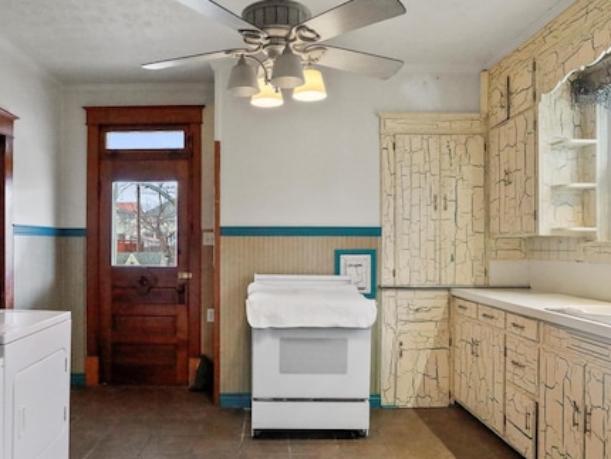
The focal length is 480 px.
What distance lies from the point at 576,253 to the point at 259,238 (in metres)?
2.03

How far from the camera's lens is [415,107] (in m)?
3.68

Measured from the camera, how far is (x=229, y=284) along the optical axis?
11.5 feet

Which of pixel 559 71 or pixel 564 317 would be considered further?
pixel 559 71

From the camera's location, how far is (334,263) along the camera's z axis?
11.7ft

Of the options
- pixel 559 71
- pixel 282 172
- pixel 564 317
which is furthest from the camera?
pixel 282 172

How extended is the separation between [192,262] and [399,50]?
2205 mm

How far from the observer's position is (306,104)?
11.7ft

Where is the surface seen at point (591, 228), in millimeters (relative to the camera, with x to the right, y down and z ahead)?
(1673, -1, 3014)

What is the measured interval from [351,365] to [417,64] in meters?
2.20

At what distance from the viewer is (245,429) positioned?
3.01m

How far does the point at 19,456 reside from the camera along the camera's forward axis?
6.01 feet

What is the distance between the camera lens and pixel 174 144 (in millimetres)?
3970

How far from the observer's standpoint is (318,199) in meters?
3.57

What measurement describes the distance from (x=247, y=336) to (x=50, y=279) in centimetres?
165

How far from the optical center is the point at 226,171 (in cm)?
350

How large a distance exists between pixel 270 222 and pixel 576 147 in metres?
2.00

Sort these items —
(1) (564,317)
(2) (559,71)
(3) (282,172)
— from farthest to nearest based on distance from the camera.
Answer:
1. (3) (282,172)
2. (2) (559,71)
3. (1) (564,317)

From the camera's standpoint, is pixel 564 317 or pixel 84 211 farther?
pixel 84 211

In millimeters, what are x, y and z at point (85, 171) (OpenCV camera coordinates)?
(-1821, -481, 3899)

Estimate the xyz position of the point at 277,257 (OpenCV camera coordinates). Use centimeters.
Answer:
(-21, 21, 354)

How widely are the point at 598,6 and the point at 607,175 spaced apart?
0.96 metres
